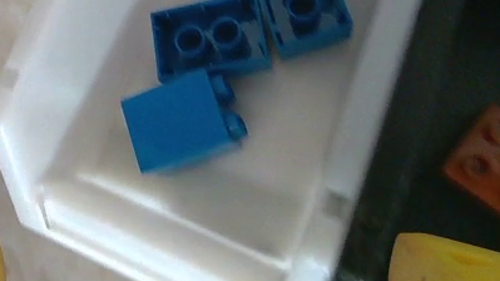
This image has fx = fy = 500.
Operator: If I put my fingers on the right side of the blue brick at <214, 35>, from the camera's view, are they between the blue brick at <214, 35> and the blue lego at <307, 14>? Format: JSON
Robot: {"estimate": "yes"}
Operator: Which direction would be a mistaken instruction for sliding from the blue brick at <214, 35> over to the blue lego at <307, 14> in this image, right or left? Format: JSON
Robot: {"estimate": "left"}
